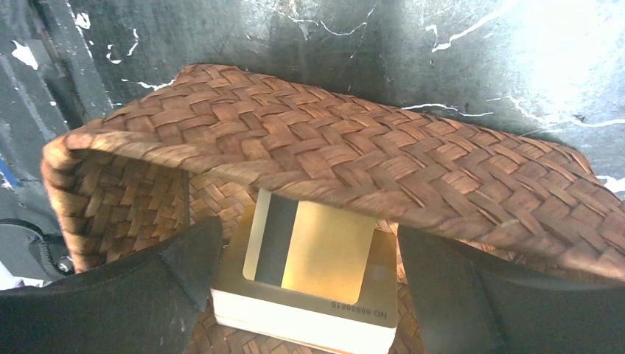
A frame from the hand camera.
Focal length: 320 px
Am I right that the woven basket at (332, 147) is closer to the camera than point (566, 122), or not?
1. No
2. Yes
2. Yes
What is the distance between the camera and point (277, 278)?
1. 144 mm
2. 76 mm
1. 144 mm
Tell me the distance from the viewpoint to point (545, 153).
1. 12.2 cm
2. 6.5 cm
1. 12.2 cm
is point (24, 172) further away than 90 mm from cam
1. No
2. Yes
2. Yes
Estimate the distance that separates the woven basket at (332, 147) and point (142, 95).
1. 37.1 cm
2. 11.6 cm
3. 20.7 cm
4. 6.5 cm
2. 11.6 cm
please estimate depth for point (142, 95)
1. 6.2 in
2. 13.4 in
1. 6.2 in
